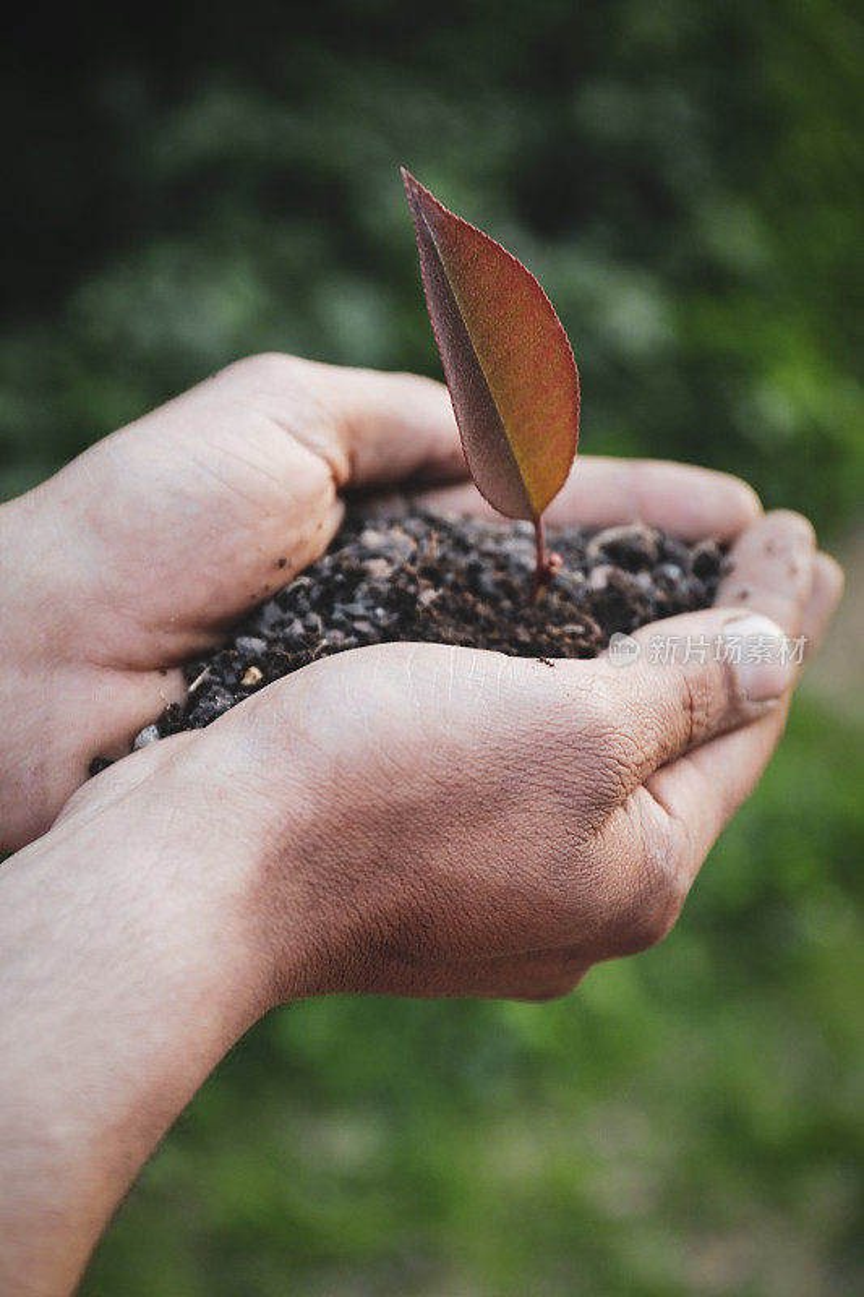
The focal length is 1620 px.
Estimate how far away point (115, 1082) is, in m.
0.258
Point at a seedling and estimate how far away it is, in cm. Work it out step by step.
Pixel: (500, 368)
Endpoints: (406, 171), (558, 569)
Span in the image = √((558 − 406)² + (569 − 171)²) = 426 px
Actual span ≈ 8.5 cm
Distance from the camera = focal length × actual span ÷ span in the image = 1620 × 8.5 ÷ 426 = 32.3 cm
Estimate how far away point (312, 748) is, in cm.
28.9
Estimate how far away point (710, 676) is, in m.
0.331
